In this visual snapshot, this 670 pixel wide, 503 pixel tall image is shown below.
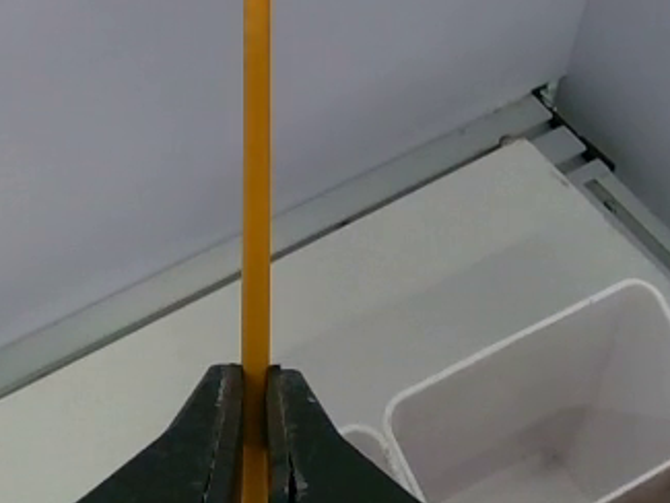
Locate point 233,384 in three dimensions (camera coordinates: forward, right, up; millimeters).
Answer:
(131, -17, -22)

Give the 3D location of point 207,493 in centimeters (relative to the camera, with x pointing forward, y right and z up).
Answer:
(9.0, -1.4, -2.7)

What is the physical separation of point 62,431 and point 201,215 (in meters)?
0.127

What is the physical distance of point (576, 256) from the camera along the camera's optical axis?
42.0 centimetres

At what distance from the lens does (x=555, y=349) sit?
26.3 centimetres

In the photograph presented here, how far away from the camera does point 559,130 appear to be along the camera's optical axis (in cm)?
48.9

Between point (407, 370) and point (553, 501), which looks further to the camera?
point (407, 370)

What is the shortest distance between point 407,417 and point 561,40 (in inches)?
12.08

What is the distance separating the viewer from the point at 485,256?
41.9cm

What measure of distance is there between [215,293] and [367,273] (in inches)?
3.04

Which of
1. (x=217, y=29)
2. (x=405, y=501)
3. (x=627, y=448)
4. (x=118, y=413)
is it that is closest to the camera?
(x=405, y=501)

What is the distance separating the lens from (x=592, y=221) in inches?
17.01

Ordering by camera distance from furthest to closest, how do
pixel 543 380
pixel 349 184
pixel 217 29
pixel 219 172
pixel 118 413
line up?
1. pixel 349 184
2. pixel 219 172
3. pixel 118 413
4. pixel 217 29
5. pixel 543 380

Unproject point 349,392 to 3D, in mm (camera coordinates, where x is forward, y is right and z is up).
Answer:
(376, 6, -65)

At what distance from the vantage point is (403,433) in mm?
249

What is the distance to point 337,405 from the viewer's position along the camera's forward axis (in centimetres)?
37.3

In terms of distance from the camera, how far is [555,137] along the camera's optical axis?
19.10 inches

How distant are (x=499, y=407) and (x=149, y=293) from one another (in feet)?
0.674

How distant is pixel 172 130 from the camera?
0.358m

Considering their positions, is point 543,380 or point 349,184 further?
point 349,184

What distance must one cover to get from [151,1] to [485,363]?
181mm

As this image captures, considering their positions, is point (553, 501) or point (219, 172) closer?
point (553, 501)

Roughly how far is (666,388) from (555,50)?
267 mm
